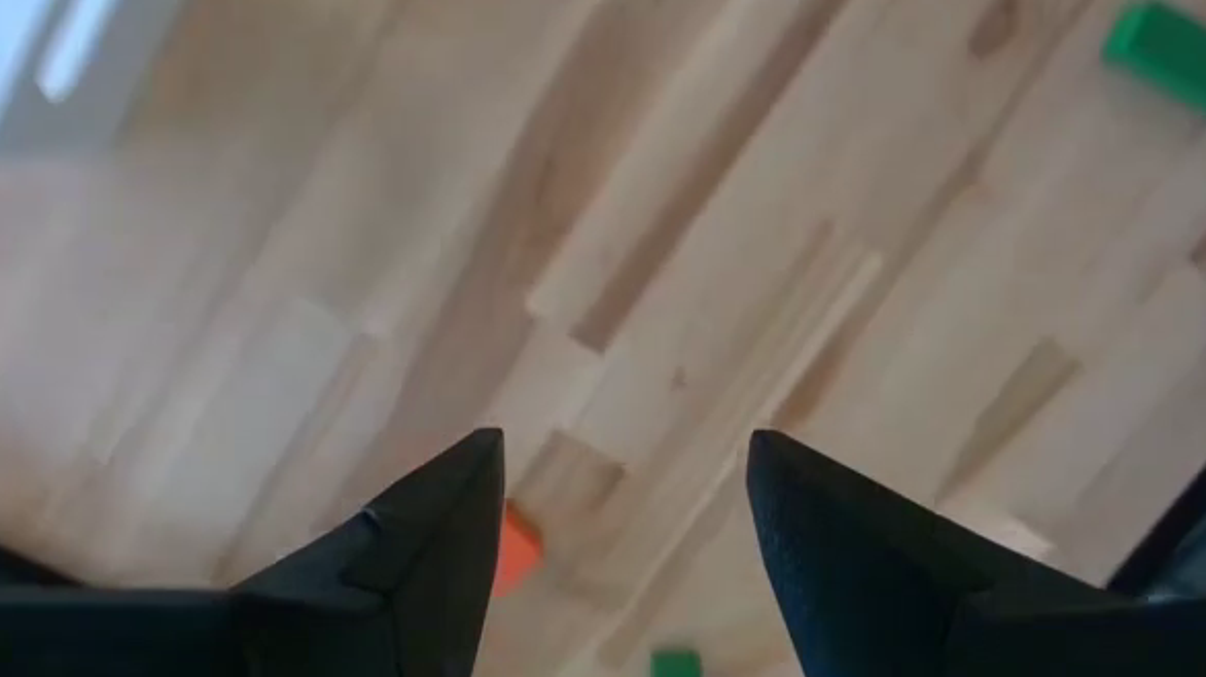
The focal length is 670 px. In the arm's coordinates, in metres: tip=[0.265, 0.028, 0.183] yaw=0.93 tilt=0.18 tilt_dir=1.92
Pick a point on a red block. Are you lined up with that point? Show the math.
Red block: pixel (515, 554)
Where the gripper would land: (555, 306)
Error right in the picture ≈ -0.021 m
Error up in the picture ≈ -0.116 m
Picture right, in the arm's axes = (cos(yaw), sin(yaw)) = (cos(0.93), sin(0.93)) = (0.598, 0.802)
Picture up, in the arm's axes = (-sin(yaw), cos(yaw)) = (-0.802, 0.598)
Move = error right × picture right + error up × picture up = -0.021 × (0.598, 0.802) + (-0.116) × (-0.802, 0.598) = (0.080, -0.086) m
Goal = tip + move = (0.265, 0.028) + (0.080, -0.086) = (0.345, -0.058) m
Distance to move = √(0.080² + (-0.086)²) = 0.117 m
Lined up (within 0.02 m)? 0.117 ≥ 0.02, so no
